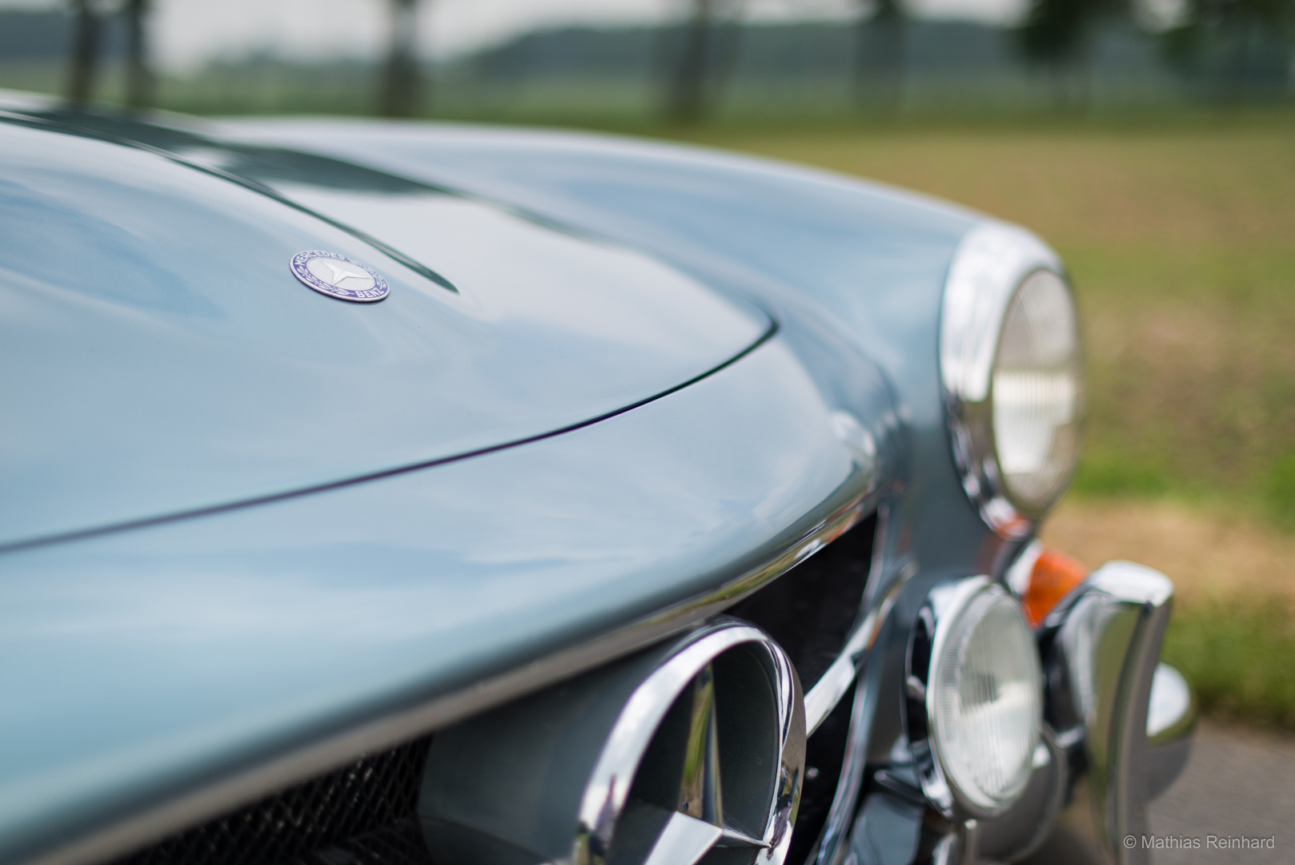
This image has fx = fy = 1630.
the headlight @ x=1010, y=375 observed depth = 44.1 inches
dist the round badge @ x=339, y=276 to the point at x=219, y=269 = 2.6 inches
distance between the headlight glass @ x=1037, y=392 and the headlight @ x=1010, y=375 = 1.2 inches
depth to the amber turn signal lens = 48.0 inches
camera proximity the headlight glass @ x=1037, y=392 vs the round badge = the round badge
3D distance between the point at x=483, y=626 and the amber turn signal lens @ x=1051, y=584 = 23.9 inches
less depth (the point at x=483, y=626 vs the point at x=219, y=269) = the point at x=483, y=626
